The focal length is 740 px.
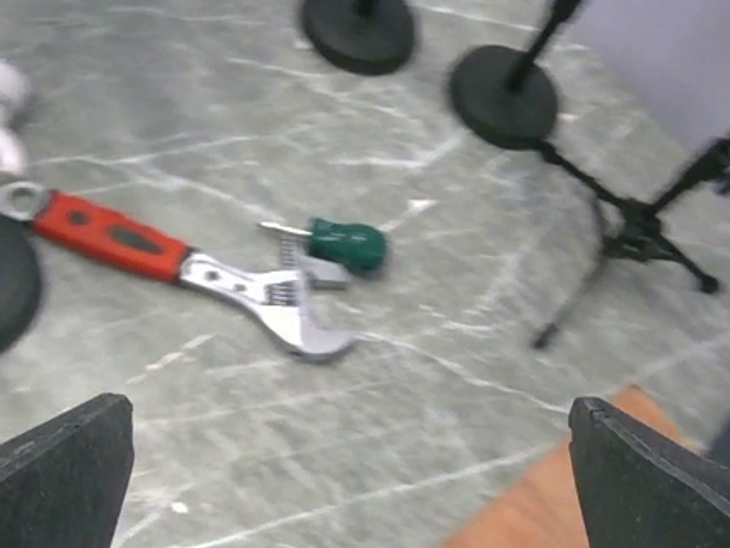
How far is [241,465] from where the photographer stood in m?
0.468

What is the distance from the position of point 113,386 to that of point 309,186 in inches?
8.40

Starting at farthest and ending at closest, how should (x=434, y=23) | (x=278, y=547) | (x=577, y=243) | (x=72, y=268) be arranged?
1. (x=434, y=23)
2. (x=577, y=243)
3. (x=72, y=268)
4. (x=278, y=547)

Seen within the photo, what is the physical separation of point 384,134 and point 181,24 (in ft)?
0.620

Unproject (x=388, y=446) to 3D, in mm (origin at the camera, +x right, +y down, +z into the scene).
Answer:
(16, 118, 500)

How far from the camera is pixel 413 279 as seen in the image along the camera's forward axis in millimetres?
568

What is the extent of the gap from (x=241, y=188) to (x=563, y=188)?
28.3 cm

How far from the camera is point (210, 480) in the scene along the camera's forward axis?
1.506 feet

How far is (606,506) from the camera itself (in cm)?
11.9

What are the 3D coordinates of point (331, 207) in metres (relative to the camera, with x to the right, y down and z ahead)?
(-0.025, -0.051, 0.578)

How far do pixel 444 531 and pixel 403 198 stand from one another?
0.853ft

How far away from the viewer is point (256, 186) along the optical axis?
56.8cm

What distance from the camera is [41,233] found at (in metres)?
0.498

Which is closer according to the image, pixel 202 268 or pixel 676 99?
pixel 202 268

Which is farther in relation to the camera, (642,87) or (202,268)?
(642,87)

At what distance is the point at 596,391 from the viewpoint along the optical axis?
567 mm

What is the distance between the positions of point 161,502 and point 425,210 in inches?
11.83

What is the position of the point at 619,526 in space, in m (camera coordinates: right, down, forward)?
(0.040, 0.039, 0.112)

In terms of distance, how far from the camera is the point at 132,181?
542 mm

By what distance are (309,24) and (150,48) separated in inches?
5.28

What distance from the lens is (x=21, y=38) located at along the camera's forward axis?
1.877ft

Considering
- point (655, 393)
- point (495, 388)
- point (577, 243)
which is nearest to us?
point (495, 388)

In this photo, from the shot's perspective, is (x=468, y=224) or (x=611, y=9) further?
(x=611, y=9)
